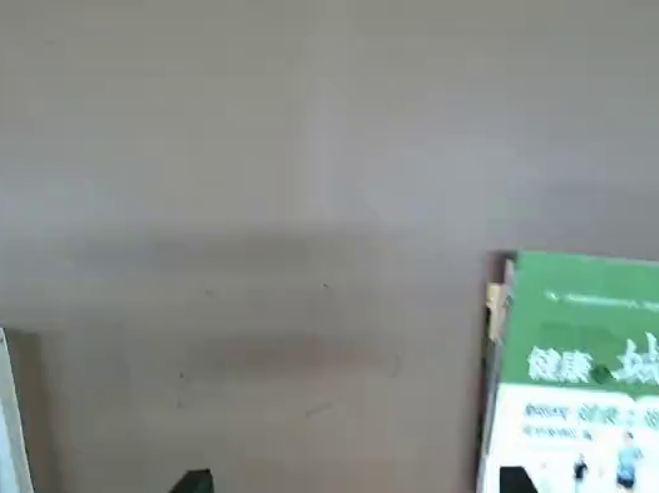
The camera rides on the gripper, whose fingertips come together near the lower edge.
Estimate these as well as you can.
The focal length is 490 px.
Query: For alignment with the book at x=599, y=363, would you move the gripper left or right? Reply in plain English.
Result: Relative to the gripper, the book at x=599, y=363 is on the right.
Query: What's the along-axis gap between the gripper tips and the book at x=599, y=363, in inches? Reply in plain English.
Result: The axial distance from the jaws to the book at x=599, y=363 is 9.8 in.
